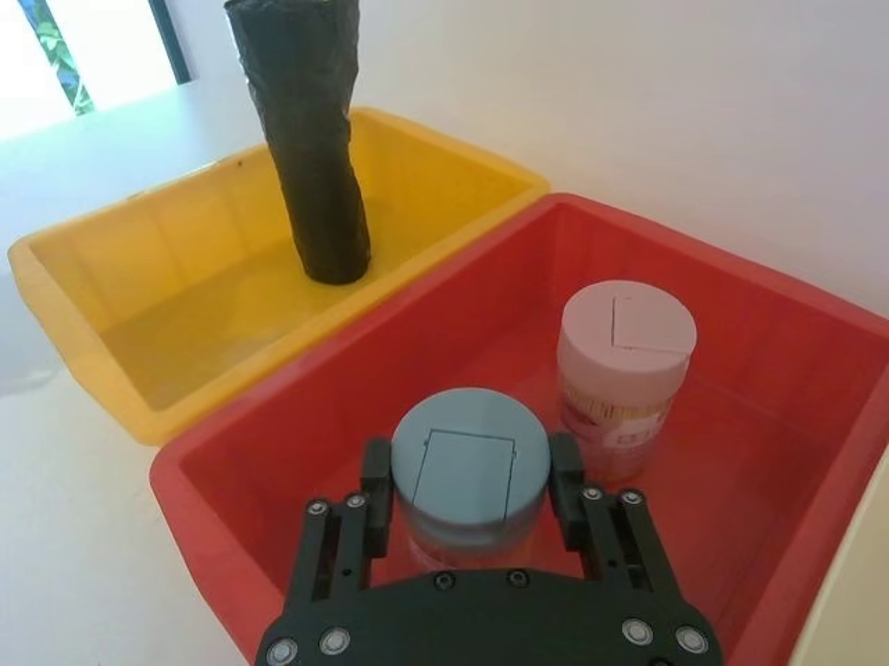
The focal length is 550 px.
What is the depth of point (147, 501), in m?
0.258
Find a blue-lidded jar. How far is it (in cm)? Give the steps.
Position in the image: (468, 471)
Opposite edges: (470, 387), (470, 550)
Size in the image = 550 - 387 = 163 px
Physical size: about 4.8 cm
Depth = focal length * physical size / size in the image = 550 * 4.8 / 163 = 16.2 cm
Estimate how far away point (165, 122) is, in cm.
57.2
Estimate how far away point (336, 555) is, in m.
0.134
